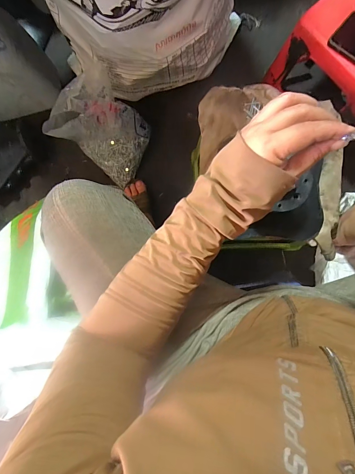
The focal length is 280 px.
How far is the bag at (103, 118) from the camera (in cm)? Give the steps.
Edges: (59, 93), (144, 153)
Actual span ≈ 25.4 cm
Apparent span = √((144 − 59)² + (153 − 93)²) = 104 px
Distance from the camera = focal length × actual span / apparent span = 280 × 25.4 / 104 = 68.4 cm
